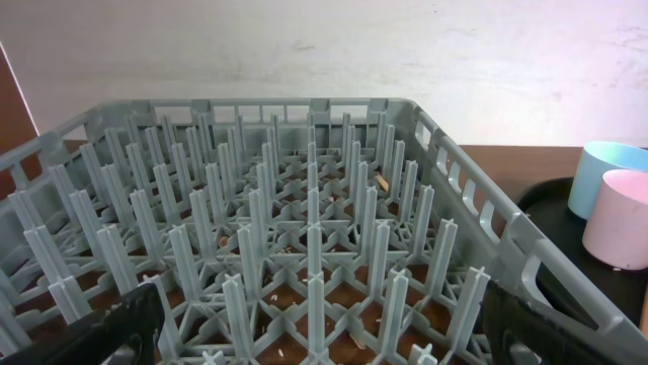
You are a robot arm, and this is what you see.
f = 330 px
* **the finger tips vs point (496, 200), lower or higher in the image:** lower
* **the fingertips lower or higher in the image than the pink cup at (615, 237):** lower
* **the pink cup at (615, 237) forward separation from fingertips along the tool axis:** 20.5 centimetres
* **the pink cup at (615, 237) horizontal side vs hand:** right
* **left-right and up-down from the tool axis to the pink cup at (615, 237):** right: 29.7 centimetres and down: 12.4 centimetres
